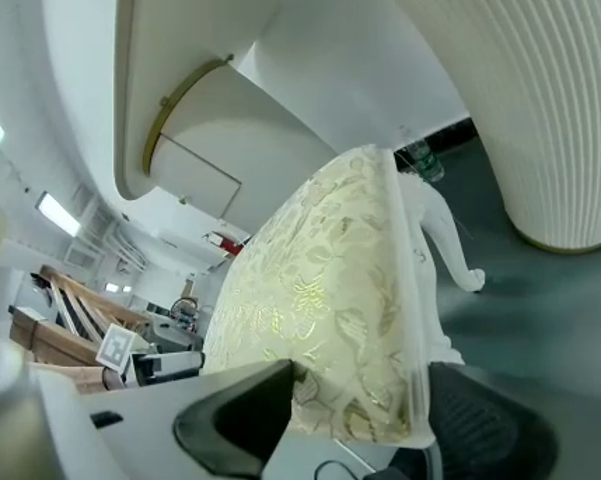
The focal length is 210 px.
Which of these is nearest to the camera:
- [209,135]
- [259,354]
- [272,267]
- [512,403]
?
[512,403]

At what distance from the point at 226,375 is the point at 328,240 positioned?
0.083 m

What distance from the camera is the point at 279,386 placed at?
0.075 metres

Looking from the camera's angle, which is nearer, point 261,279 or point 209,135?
point 261,279

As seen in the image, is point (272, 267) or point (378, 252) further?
point (272, 267)

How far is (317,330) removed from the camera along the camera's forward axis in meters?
0.097

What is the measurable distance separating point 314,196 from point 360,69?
551 millimetres

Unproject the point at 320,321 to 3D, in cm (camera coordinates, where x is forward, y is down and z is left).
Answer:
(9.8, 3.9, -0.9)

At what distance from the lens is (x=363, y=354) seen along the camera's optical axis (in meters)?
0.077

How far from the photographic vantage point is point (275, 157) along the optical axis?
0.681 meters

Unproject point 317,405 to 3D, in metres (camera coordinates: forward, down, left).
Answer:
(0.082, 0.076, -0.004)

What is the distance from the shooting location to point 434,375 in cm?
6.0

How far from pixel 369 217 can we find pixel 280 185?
0.697 metres

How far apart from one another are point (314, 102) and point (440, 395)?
0.717 m

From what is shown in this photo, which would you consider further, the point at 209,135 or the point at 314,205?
the point at 209,135

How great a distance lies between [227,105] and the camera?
1.835 ft

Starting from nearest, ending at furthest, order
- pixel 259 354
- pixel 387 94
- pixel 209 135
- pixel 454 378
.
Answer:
pixel 454 378 → pixel 259 354 → pixel 387 94 → pixel 209 135

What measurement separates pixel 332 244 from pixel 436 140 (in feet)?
2.123

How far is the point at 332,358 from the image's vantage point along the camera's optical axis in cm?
8.6

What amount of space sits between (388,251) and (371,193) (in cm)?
4.2

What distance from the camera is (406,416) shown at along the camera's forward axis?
0.056 metres

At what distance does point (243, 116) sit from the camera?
0.584 metres

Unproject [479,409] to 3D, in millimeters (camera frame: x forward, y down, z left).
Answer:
(36, 50, -50)
